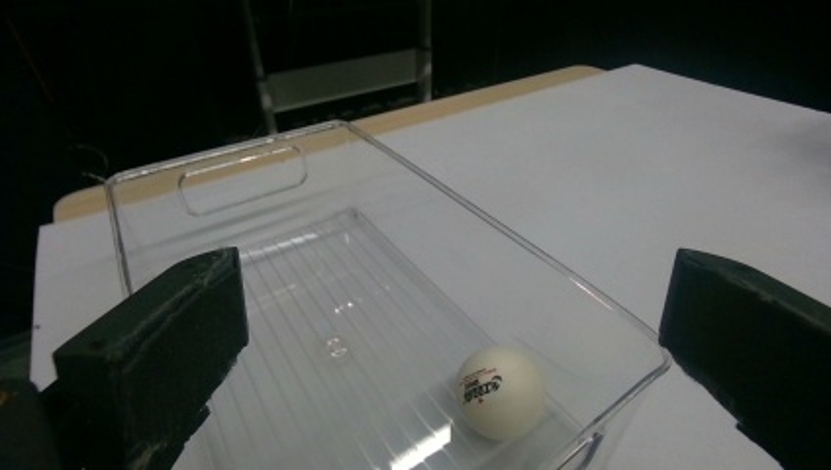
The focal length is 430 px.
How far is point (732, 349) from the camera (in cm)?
7.4
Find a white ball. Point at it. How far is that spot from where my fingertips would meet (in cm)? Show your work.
Where the fingertips would meet: at (451, 263), depth: about 11.4 cm
White ball: at (500, 384), depth: about 17.8 cm
Ahead = object depth - fingertip depth = 17.8 - 11.4 = 6.4 cm
Right of the fingertips: about 2.6 cm
Down from the fingertips: about 5.5 cm
Straight-line distance = sqrt(ahead^2 + right^2 + down^2) = sqrt(6.4^2 + 2.6^2 + 5.5^2) = 8.8 cm
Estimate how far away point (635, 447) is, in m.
0.199
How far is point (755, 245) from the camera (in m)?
0.320
